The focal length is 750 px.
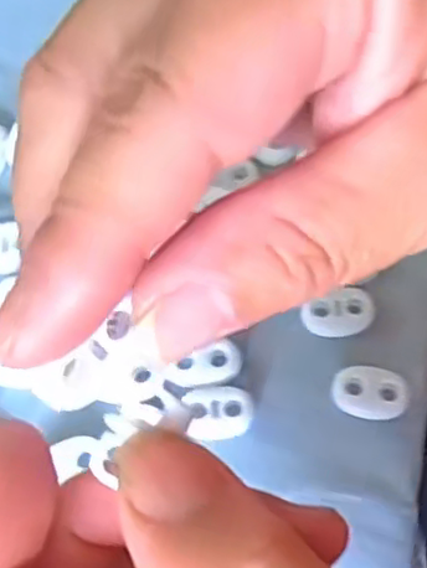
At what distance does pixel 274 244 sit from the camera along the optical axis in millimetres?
118

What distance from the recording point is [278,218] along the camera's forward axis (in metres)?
0.12

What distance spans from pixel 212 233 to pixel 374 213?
0.084 feet

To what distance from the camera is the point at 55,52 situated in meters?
0.12

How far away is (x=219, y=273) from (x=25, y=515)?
47 millimetres

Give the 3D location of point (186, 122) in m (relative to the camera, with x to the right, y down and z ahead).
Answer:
(-0.003, -0.021, 0.104)

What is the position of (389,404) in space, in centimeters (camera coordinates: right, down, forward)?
(5.1, 3.5, 21.2)

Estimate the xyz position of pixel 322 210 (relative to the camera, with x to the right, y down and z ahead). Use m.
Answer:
(0.017, -0.011, 0.118)

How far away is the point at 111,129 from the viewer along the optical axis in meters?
0.11

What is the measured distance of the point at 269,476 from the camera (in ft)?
0.69

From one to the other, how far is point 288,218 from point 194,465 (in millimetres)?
42

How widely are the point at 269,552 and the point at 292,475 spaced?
109 millimetres

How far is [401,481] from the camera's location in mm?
207

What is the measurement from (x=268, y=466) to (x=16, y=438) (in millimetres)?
105

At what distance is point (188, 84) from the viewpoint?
103 millimetres

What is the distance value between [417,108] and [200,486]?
67 mm

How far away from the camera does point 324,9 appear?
0.11m

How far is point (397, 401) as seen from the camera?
21.2 centimetres
